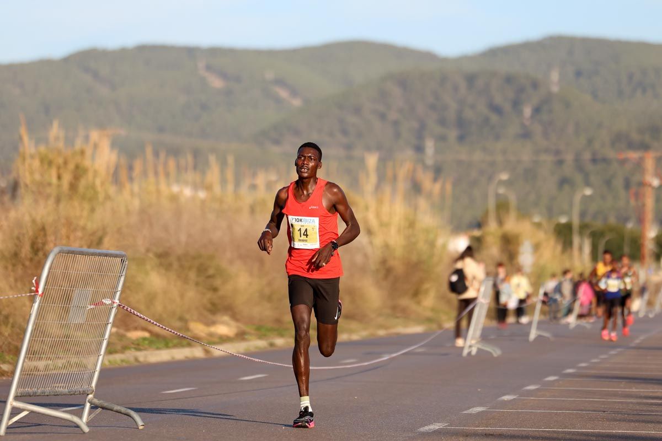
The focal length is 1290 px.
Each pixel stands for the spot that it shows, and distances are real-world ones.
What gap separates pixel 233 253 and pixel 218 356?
7221 millimetres

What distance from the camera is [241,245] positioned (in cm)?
2820

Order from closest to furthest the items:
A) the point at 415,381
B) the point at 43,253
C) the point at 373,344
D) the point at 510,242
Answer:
the point at 415,381 → the point at 43,253 → the point at 373,344 → the point at 510,242

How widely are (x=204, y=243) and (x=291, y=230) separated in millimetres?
16205

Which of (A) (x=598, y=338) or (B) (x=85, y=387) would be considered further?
(A) (x=598, y=338)

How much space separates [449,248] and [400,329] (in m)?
13.3

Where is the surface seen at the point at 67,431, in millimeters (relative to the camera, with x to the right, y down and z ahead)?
(-1972, 1584, 9641)

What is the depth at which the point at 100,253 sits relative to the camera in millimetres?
9234

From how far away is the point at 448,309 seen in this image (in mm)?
40094

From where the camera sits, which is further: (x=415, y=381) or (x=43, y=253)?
(x=43, y=253)

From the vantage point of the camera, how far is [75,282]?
9.13 metres

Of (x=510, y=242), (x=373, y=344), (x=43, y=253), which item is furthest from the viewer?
(x=510, y=242)

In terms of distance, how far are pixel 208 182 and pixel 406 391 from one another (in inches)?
1004

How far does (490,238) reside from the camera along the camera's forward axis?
185 ft

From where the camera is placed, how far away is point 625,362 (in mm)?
19984

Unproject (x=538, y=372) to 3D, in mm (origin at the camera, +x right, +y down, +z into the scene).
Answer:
(2793, 2056, 17359)

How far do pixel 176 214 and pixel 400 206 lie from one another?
12.5 meters

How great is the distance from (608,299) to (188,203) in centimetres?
942

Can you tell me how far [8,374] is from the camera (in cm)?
1546

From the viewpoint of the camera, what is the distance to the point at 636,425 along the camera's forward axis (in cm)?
1070

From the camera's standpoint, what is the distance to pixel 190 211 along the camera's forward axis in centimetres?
2745

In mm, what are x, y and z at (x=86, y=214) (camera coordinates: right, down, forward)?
(-4100, -106, 21578)

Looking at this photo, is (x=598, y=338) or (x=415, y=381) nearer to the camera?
(x=415, y=381)
